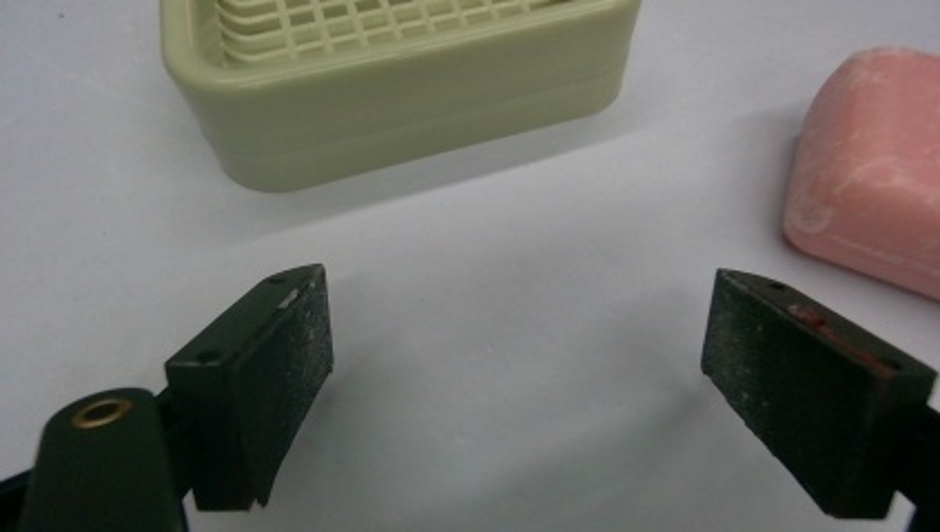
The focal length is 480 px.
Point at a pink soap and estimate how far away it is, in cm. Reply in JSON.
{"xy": [870, 167], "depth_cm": 10.1}
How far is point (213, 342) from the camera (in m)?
0.064
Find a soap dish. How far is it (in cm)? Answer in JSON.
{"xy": [389, 89], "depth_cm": 11.4}
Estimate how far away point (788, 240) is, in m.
0.123
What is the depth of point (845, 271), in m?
0.119
